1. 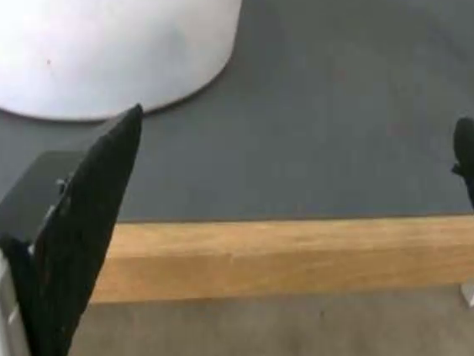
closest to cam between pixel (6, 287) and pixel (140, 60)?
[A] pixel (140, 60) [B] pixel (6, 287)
[B] pixel (6, 287)
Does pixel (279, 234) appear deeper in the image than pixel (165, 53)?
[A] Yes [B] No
[B] No
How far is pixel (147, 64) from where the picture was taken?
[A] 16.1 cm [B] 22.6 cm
[B] 22.6 cm
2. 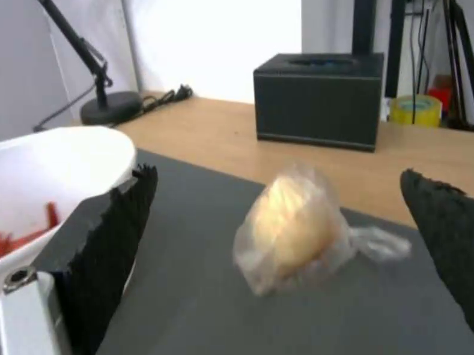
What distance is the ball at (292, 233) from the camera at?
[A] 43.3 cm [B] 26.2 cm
[B] 26.2 cm
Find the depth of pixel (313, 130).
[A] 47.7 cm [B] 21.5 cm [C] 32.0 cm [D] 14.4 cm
[A] 47.7 cm
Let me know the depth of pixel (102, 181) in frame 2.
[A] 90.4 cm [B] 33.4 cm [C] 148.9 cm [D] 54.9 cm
[B] 33.4 cm
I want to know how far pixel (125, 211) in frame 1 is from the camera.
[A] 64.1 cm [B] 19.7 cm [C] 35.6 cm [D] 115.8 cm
[B] 19.7 cm
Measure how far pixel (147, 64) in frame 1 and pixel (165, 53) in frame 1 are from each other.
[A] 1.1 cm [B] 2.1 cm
[A] 1.1 cm
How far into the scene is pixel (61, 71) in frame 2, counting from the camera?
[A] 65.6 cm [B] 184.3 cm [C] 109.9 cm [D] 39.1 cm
[C] 109.9 cm
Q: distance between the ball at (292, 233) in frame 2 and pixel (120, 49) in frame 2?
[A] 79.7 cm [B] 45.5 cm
[A] 79.7 cm
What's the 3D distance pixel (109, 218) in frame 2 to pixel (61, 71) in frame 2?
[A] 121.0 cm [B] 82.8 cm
[A] 121.0 cm
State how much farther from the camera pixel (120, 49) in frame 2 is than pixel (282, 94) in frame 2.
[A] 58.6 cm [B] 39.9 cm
[B] 39.9 cm
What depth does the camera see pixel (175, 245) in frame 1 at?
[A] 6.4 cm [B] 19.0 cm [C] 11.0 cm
[B] 19.0 cm
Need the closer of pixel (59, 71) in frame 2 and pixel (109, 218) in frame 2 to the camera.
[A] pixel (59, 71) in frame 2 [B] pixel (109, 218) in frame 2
[B] pixel (109, 218) in frame 2
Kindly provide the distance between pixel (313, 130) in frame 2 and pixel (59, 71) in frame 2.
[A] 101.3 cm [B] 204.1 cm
[A] 101.3 cm
